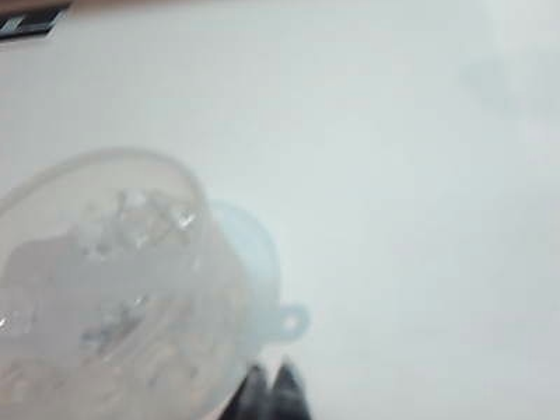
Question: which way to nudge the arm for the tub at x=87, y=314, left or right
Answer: To bring the tool in line with the tub at x=87, y=314, nudge it left.

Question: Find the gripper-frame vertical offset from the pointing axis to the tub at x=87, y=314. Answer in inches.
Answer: The up/down move of the end effector in its own frame that lines it up with the tub at x=87, y=314 is 6in down.

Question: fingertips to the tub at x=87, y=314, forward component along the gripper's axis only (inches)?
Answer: Counting only the direction the gripper points, the tub at x=87, y=314 is ahead of the jaw tips by 6in.

